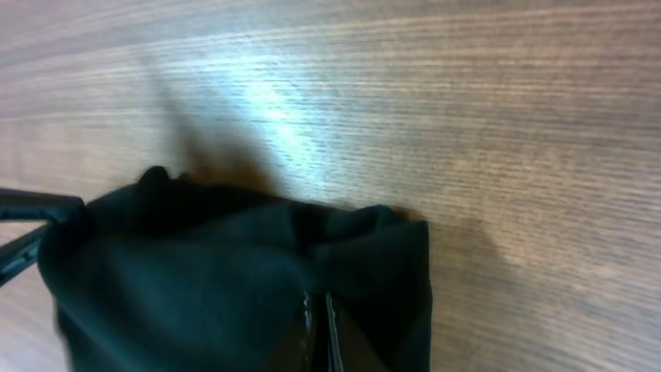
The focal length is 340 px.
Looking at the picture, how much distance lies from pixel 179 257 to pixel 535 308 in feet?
0.473

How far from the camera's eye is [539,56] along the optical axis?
11.5cm

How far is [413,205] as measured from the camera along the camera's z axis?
136mm

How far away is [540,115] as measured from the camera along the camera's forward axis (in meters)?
0.115

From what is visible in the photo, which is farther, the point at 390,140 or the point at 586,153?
the point at 390,140

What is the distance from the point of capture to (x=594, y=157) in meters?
0.109

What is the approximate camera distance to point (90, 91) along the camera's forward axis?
0.233m

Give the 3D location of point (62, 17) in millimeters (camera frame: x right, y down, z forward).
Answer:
(-195, -123, 245)

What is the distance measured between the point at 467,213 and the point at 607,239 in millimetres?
43

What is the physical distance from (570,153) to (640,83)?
0.089 ft

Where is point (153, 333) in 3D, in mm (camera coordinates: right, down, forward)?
(-78, 66, 150)

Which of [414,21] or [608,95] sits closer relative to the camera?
[608,95]

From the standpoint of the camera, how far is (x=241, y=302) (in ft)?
0.437

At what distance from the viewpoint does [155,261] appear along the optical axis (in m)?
0.157

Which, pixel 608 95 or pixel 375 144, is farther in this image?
pixel 375 144

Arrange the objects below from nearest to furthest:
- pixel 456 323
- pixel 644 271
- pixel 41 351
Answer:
pixel 644 271 → pixel 456 323 → pixel 41 351

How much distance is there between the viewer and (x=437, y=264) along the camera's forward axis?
133 mm

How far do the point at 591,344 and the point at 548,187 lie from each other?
0.175 feet

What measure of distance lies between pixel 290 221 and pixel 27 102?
10.88 inches

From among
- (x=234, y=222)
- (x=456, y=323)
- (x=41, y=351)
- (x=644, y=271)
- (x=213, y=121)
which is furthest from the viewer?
(x=41, y=351)

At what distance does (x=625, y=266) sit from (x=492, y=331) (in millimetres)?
48

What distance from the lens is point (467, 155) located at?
127mm

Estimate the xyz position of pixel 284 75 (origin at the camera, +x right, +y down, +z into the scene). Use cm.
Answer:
(-2.2, -5.2, 16.1)
